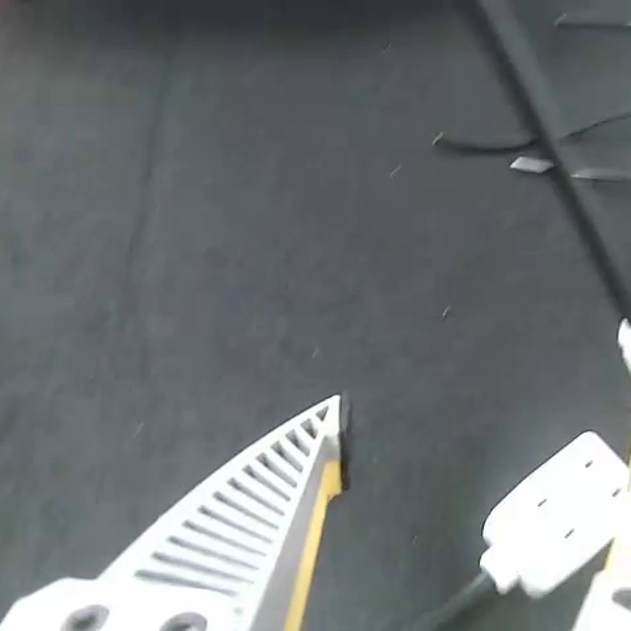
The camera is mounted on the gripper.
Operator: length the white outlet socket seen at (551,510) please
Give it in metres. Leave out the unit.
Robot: 0.063
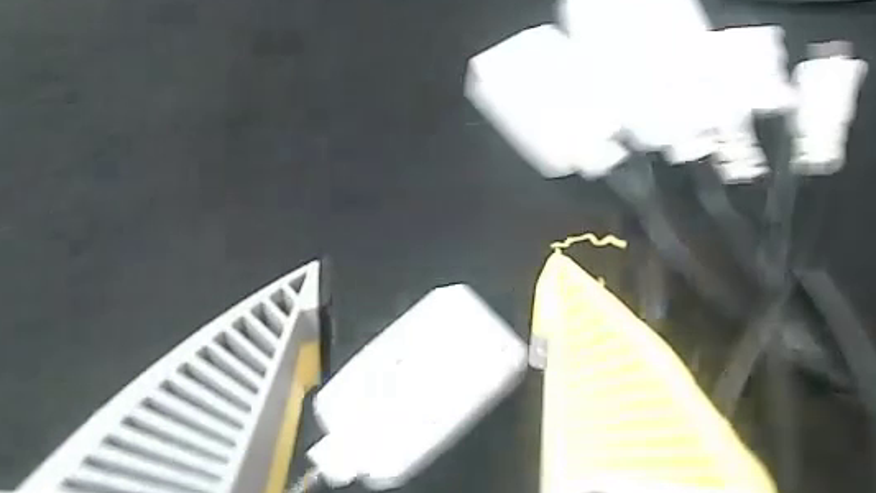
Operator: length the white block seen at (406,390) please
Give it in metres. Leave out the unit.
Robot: 0.061
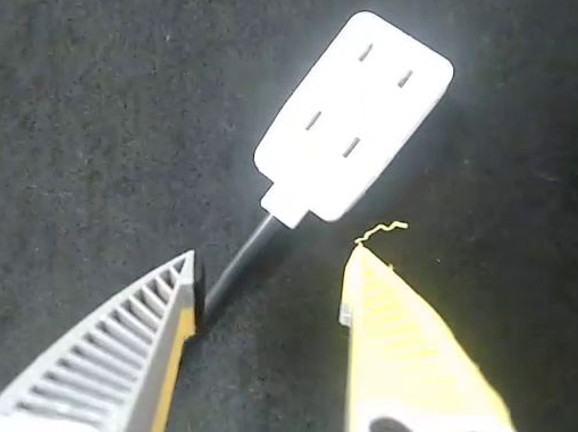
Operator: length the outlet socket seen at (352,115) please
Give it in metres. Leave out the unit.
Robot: 0.056
